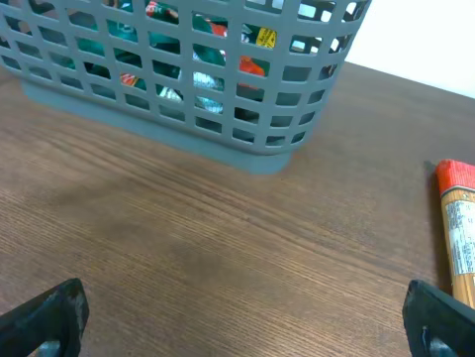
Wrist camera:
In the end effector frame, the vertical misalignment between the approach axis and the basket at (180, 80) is 3.3 centimeters up.
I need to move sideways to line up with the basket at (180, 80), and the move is 5.7 centimeters left.
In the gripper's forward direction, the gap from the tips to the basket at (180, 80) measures 20.8 centimeters.
